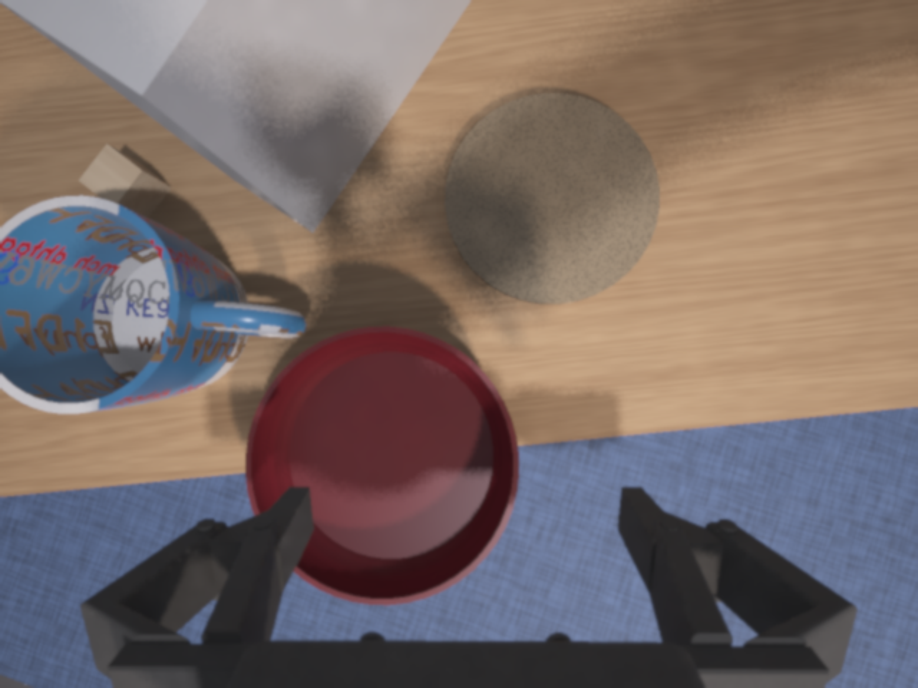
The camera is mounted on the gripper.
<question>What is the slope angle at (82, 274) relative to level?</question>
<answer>85°</answer>
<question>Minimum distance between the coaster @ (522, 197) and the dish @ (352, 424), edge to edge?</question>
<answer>0.036 m</answer>
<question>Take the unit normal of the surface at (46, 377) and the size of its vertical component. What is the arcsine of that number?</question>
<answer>1°</answer>
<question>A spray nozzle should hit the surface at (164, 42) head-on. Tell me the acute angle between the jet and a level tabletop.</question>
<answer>90°</answer>
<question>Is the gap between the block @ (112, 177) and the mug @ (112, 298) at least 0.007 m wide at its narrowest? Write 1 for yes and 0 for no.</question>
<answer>1</answer>
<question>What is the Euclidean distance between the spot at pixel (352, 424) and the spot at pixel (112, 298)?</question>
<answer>0.121 m</answer>
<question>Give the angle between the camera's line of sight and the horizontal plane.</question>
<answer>87°</answer>
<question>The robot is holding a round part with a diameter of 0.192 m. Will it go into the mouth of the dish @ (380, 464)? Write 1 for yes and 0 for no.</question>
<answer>0</answer>
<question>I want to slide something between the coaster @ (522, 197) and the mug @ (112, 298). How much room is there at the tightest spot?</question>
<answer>0.071 m</answer>
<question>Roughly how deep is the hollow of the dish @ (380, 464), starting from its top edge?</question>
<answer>0.020 m</answer>
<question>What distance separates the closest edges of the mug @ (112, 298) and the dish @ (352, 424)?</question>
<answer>0.006 m</answer>
